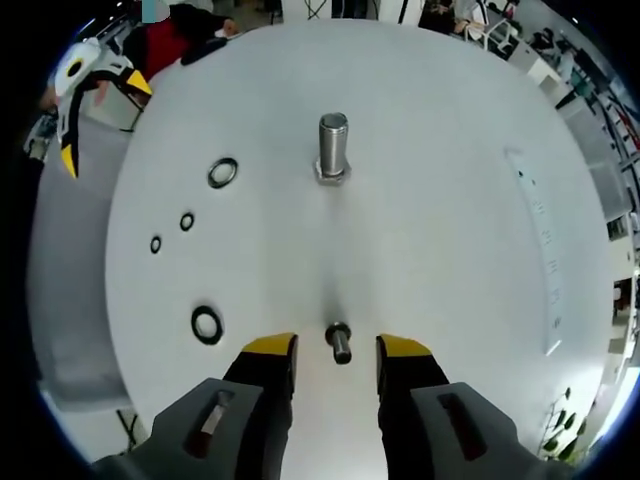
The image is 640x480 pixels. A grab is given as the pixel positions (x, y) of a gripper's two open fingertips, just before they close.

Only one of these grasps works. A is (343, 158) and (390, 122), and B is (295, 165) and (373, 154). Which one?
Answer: B

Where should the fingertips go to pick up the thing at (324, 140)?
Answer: [[288, 147], [377, 152]]

